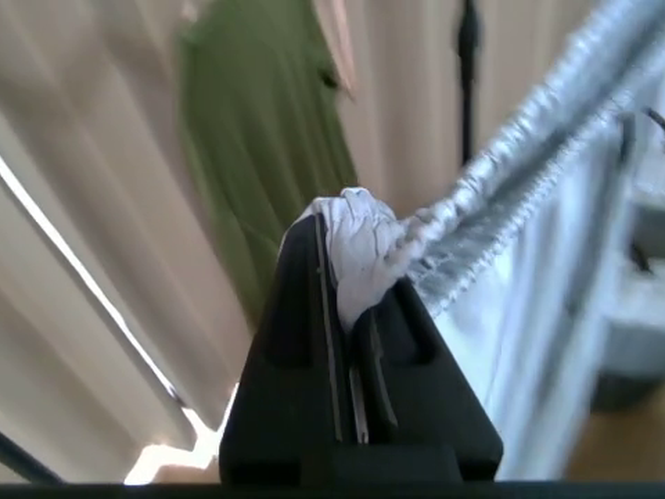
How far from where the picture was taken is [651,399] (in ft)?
3.28

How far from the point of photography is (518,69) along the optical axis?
104.2 centimetres

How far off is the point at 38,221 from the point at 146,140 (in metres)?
0.18

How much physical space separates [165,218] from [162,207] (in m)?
0.02

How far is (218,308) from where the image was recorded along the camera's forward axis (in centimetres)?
85.9

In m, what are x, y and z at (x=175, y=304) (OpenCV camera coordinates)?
(-0.280, 0.097, 0.781)

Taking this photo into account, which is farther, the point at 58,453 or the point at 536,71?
the point at 536,71

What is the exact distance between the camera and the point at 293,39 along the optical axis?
2.121 ft

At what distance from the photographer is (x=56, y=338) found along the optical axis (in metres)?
0.66

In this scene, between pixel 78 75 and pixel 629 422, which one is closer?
pixel 78 75

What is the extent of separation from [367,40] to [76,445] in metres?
0.87

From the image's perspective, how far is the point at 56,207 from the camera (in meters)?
0.57

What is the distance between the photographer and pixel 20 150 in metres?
0.52

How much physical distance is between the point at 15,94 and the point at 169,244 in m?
0.30

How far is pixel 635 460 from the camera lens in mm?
937

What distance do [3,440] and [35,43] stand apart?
437mm

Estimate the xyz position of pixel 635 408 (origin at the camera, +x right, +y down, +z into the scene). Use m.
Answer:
(0.641, 0.338, 0.998)

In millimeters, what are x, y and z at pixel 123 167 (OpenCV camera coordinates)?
(-290, -115, 604)

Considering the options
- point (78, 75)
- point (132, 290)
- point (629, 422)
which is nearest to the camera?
point (78, 75)

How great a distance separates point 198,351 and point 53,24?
592mm

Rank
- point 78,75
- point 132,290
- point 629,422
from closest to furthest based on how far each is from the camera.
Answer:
1. point 78,75
2. point 132,290
3. point 629,422

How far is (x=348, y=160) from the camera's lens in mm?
815

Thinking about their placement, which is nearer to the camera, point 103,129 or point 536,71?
point 103,129
